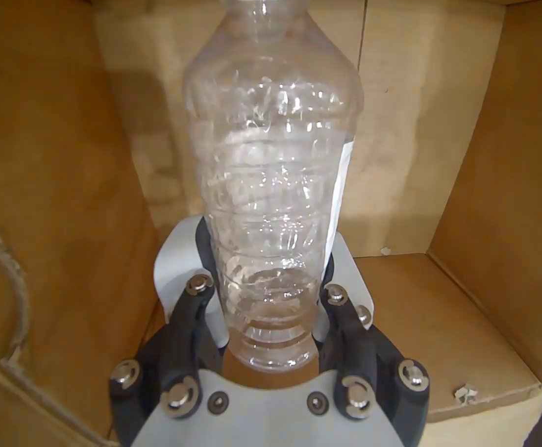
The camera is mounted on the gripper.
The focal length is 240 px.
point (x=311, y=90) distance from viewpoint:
2.8 in
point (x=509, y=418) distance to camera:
5.2 in
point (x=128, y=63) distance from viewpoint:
6.2 in
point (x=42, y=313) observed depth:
3.7 in
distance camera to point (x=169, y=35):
6.0 in
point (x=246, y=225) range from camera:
3.4 in
